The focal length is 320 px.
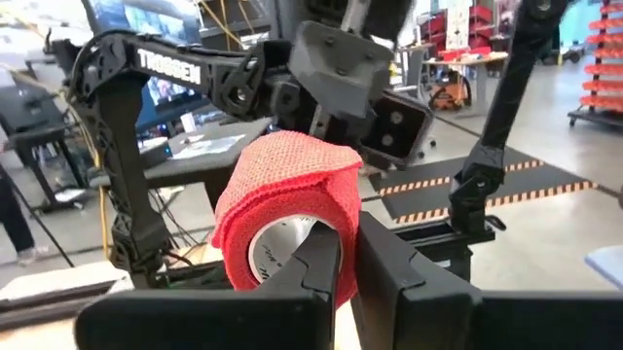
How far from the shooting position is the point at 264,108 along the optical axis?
0.298 m

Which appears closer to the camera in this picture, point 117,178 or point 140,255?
point 117,178

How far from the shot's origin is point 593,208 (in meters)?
2.012

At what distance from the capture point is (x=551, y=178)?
7.969ft

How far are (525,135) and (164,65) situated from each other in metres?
3.879

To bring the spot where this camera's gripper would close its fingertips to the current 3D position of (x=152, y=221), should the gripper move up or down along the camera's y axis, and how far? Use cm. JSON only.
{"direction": "down", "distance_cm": 5.7}

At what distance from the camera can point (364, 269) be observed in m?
0.084

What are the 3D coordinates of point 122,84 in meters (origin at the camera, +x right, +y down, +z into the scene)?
(-0.255, -0.125, 0.415)

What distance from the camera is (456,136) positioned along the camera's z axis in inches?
147.27

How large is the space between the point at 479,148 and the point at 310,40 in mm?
443

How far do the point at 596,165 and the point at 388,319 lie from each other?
329.0 centimetres

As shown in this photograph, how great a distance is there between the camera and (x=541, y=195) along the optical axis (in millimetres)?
2252

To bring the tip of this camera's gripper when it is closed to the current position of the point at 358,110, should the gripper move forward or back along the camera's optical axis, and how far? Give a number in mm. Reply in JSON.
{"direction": "forward", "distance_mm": 40}

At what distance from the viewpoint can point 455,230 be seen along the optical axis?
592mm

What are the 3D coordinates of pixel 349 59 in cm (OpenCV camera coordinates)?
(2.1, -6.8, 18.2)

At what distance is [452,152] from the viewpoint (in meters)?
3.315

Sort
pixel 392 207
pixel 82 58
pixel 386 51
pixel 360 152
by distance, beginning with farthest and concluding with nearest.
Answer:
pixel 392 207 > pixel 82 58 > pixel 360 152 > pixel 386 51

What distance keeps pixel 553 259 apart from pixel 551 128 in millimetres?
2370

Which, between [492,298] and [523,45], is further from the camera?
[523,45]

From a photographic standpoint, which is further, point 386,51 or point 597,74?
point 597,74

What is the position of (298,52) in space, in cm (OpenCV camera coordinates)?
(-0.9, -7.2, 17.8)

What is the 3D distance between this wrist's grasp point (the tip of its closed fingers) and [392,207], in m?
2.386

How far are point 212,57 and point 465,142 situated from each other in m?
3.665

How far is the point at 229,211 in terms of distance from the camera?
9.5cm

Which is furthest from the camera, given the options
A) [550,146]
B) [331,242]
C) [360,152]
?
[550,146]

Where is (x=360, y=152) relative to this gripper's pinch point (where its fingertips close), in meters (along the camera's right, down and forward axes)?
(0.026, -0.039, 0.137)

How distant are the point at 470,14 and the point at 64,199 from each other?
6244 millimetres
